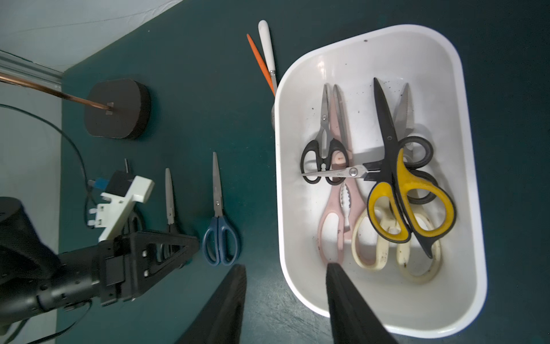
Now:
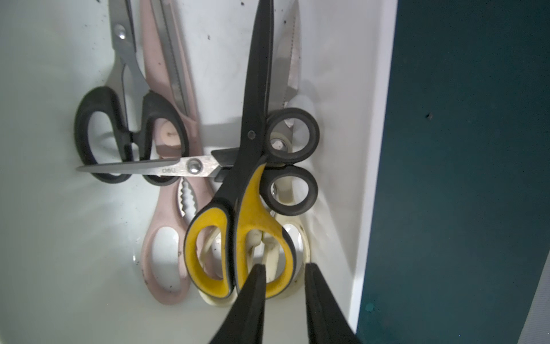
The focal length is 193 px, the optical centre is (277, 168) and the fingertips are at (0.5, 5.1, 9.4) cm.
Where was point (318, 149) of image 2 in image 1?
[434, 159]
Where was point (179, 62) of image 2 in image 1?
[345, 125]
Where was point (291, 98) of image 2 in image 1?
[409, 133]
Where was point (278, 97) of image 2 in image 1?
[400, 133]
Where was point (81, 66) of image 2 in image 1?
[303, 134]
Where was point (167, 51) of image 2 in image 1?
[340, 121]
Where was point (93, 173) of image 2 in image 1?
[304, 176]
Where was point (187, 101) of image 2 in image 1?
[347, 143]
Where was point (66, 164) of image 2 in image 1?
[294, 174]
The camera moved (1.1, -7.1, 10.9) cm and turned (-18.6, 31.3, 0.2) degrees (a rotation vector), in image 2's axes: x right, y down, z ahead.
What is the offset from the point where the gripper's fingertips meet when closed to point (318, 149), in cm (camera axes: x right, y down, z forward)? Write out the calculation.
Same point in image 1: (434, 159)
Lens distortion: small
Corrected for the turn = (434, 159) rotated by (18.6, -31.3, -0.2) degrees = (307, 101)
Parallax in y = 101 − 149 = -48 px
Pixels from centre = 101 − 168 = -67 px
Depth = (focal length × move down − pixels from centre × move ahead) ÷ parallax = (193 × (-7.1) − (-67) × 10.9) ÷ (-48) = (-1370.3 − (-730.3)) ÷ (-48) = -640 ÷ (-48) = 13.3 cm
Right of the camera = (x − centre x) × depth ÷ focal length = (318 − 277) × 13.3 ÷ 193 = 2.8 cm
Down from the camera = (y − centre y) × depth ÷ focal length = (149 − 168) × 13.3 ÷ 193 = -1.3 cm
Offset = (right, down, depth) − fingertips = (2.8, -1.3, 13.3) − (0.5, 5.1, 9.4) = (2.3, -6.4, 3.9) cm
Between the fingers? no
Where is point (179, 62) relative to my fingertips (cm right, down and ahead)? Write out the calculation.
Same point in image 1: (345, 125)
Lens distortion: small
Corrected for the turn = (345, 125) rotated by (18.6, -31.3, -0.2) degrees = (237, 53)
Parallax in x = 237 − 179 = 58 px
Pixels from centre = 237 − 277 = -40 px
Depth = (focal length × move right − pixels from centre × move ahead) ÷ parallax = (193 × 1.1 − (-40) × 10.9) ÷ 58 = (212.3 − (-436)) ÷ 58 = 648.3 ÷ 58 = 11.2 cm
Right of the camera ≈ -5.7 cm
Down from the camera ≈ -5.8 cm
Offset = (right, down, depth) − fingertips = (-5.7, -5.8, 11.2) − (0.5, 5.1, 9.4) = (-6.2, -10.9, 1.8) cm
Between the fingers? no
